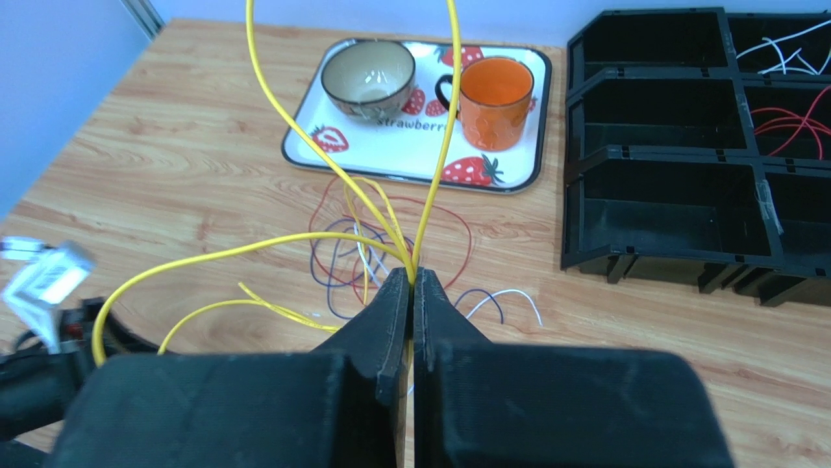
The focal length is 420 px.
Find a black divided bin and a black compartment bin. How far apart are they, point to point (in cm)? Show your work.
Black divided bin: pixel (797, 281), depth ≈ 37.1 cm
Black compartment bin: pixel (665, 223), depth ≈ 47.5 cm
Gap across the image ≈ 7.8 cm
Depth gap = 47.5 - 37.1 = 10.4 cm
Straight-line distance = √(gap across the image² + depth gap²) = √(7.8² + 10.4²) = 13.0 cm
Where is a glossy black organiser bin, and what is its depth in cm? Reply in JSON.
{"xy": [792, 96], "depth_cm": 46.4}
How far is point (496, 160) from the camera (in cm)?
54.9
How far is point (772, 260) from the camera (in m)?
0.360
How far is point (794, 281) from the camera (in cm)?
37.5
